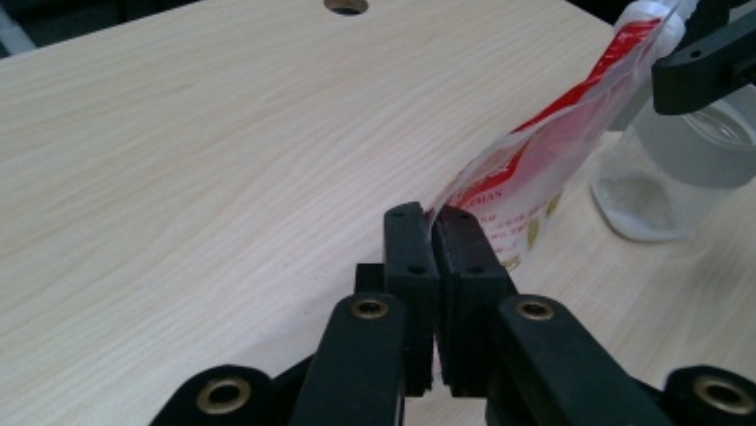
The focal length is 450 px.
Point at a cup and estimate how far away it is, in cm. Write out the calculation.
Location: (683, 159)
Edge pixels: (642, 109), (721, 198)
Span in the image = √((721 − 642)² + (198 − 109)²) = 119 px
Physical span ≈ 7.9 cm
Distance = focal length × physical span ÷ span in the image = 450 × 7.9 ÷ 119 = 29.9 cm
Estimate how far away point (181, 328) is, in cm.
25.5
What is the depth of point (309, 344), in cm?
26.0
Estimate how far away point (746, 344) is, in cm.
30.5
